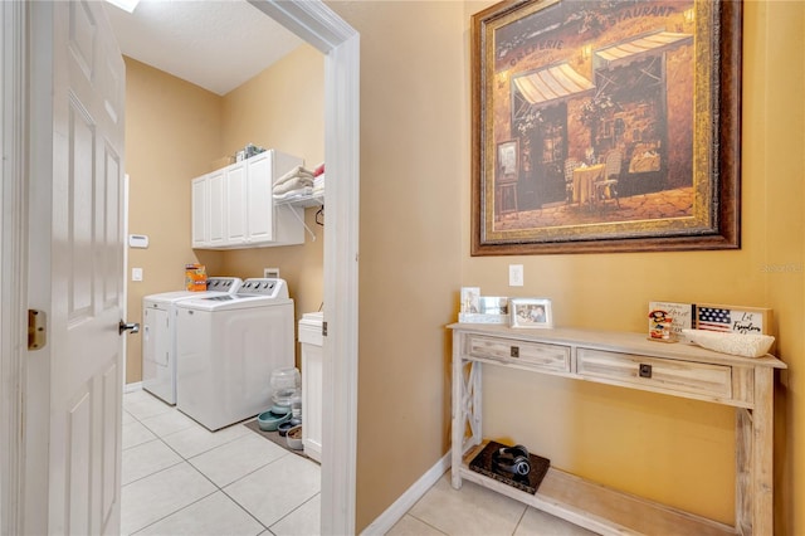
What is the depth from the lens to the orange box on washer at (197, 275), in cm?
336.9
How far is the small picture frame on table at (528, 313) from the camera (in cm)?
165.3
